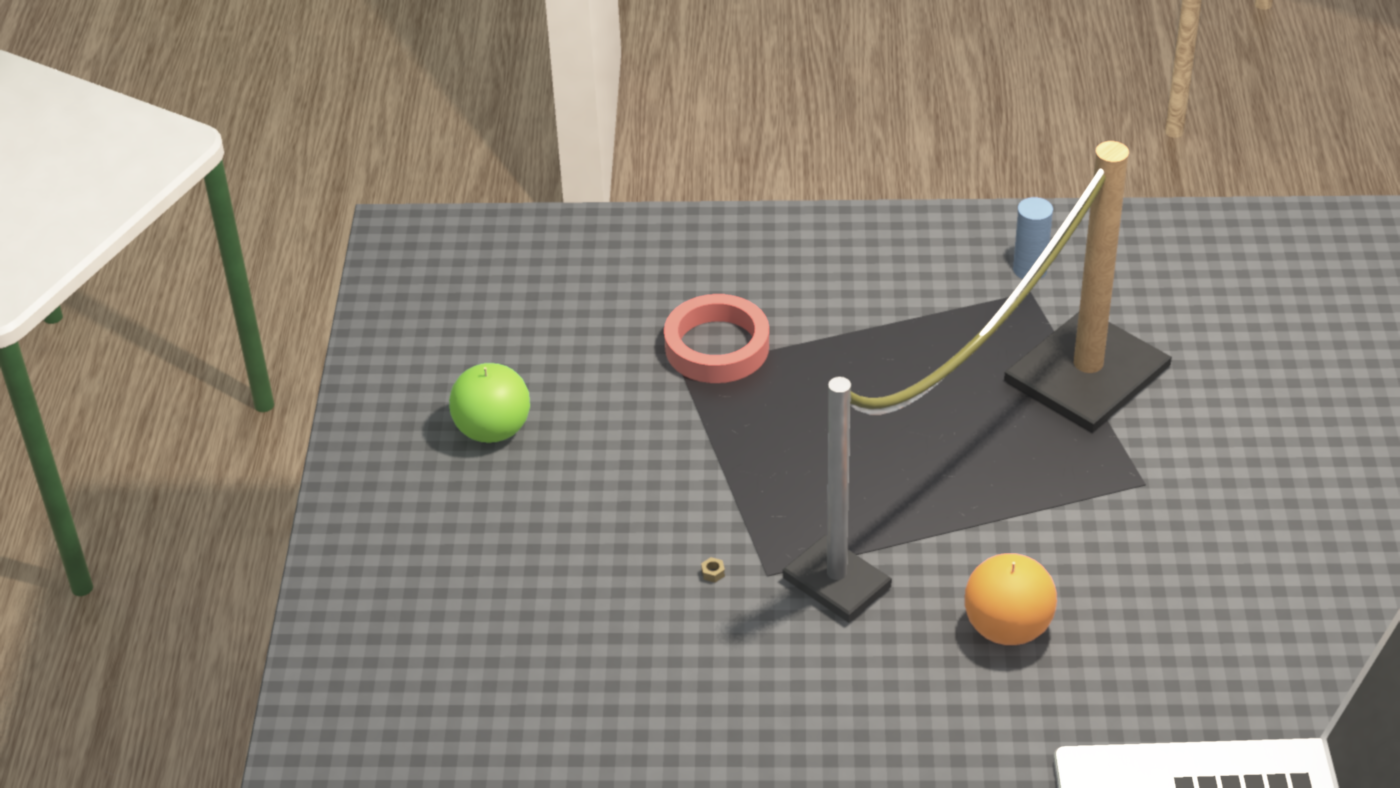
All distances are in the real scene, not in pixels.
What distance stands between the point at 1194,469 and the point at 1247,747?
13.10 inches

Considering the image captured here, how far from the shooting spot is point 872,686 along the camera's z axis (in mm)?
2070

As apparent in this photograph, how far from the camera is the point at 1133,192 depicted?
141.15 inches

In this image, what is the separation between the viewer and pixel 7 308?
9.110 ft

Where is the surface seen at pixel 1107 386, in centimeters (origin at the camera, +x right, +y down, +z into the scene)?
(38.9, -0.7, 230.3)

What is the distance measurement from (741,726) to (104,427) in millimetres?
1527

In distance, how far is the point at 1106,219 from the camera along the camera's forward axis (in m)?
2.184

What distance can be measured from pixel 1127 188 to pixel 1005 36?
0.418m

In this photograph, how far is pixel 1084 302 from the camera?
2.262 metres

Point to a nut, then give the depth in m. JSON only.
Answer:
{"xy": [713, 574], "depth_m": 2.154}

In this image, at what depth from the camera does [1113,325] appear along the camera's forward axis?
7.757ft

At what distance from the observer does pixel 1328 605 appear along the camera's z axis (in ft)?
6.954

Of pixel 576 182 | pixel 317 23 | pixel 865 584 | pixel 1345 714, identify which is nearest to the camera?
pixel 1345 714

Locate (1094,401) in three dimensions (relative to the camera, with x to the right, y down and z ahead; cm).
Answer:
(37.4, 0.7, 228.9)

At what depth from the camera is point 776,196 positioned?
3.604 metres

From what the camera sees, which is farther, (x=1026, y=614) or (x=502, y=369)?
(x=502, y=369)

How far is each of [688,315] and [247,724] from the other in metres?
0.889

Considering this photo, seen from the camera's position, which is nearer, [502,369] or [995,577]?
[995,577]
